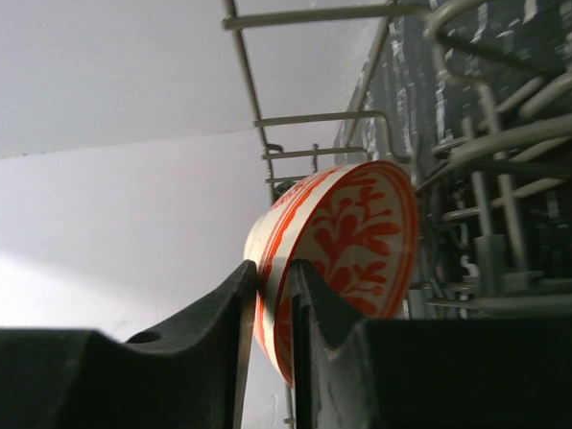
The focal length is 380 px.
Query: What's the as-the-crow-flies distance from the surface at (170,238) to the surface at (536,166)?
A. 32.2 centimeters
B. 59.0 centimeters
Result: B
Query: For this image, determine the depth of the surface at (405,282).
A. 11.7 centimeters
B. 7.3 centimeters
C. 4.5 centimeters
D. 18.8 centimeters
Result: D
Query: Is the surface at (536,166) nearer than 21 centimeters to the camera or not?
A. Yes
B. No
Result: A
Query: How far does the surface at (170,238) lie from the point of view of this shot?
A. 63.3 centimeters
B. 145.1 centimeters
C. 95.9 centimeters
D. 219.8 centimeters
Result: A
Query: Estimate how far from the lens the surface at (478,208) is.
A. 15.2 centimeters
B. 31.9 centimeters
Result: A
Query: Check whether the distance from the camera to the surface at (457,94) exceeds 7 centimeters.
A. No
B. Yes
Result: B
